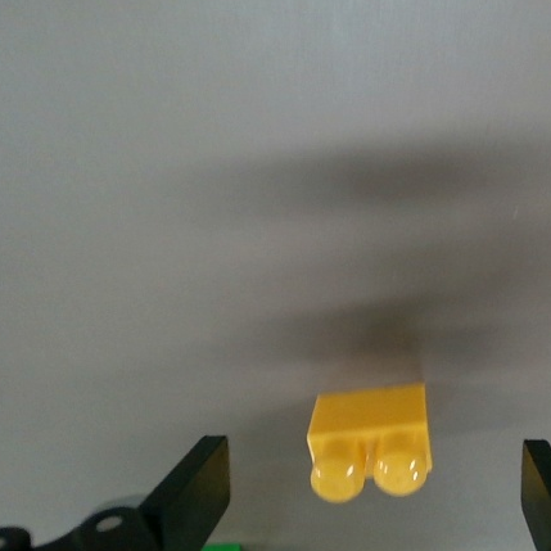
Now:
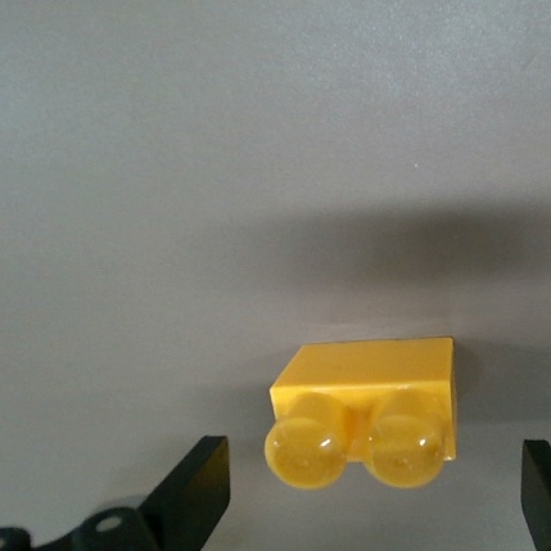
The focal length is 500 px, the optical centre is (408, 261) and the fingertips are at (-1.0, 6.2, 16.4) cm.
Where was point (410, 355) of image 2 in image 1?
[396, 402]
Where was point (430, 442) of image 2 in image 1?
[417, 464]
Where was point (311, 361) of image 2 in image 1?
[329, 410]
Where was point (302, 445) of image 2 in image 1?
[336, 474]
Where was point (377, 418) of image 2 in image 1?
[382, 452]
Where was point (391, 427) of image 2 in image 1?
[391, 457]
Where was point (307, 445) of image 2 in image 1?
[339, 474]
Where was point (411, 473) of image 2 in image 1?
[407, 483]
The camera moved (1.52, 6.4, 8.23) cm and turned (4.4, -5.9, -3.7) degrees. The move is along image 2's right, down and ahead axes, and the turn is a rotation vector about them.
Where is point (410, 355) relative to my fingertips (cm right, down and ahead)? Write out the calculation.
In image 1: (396, 402)
Lens distortion: small
With the camera's turn undone = (396, 402) rotated by (-4.4, 5.9, 3.7) degrees = (437, 445)
Shift in y = 445 - 355 = 90 px
Pixels from centre = 445 - 261 = 184 px
Depth = (focal length * move down - pixels from centre * move ahead) / shift = (500 * 6.4 - 184 * 8.23) / 90 = (3200 - 1514.32) / 90 = 1685.68 / 90 = 18.7 cm
Right of the camera = (x - centre x) * depth / focal length = (410 - 408) * 18.7 / 500 = 0.1 cm
Down from the camera = (y - centre y) * depth / focal length = (355 - 261) * 18.7 / 500 = 3.5 cm
Offset = (right, down, depth) - fingertips = (0.1, 3.5, 18.7) - (-1.0, 6.2, 16.4) = (1.1, -2.7, 2.3) cm
Between the fingers? no
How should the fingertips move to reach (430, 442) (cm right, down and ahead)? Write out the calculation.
In image 1: (417, 464)
Lens distortion: small
With the camera's turn undone = (417, 464) rotated by (-4.4, 5.9, 3.7) degrees = (455, 514)
Shift in y = 514 - 442 = 72 px
Pixels from centre = 514 - 261 = 253 px
Depth = (focal length * move down - pixels from centre * move ahead) / shift = (500 * 6.4 - 253 * 8.23) / 72 = (3200 - 2082.19) / 72 = 1117.81 / 72 = 15.5 cm
Right of the camera = (x - centre x) * depth / focal length = (430 - 408) * 15.5 / 500 = 0.7 cm
Down from the camera = (y - centre y) * depth / focal length = (442 - 261) * 15.5 / 500 = 5.6 cm
Offset = (right, down, depth) - fingertips = (0.7, 5.6, 15.5) - (-1.0, 6.2, 16.4) = (1.7, -0.6, -0.9) cm
Between the fingers? yes
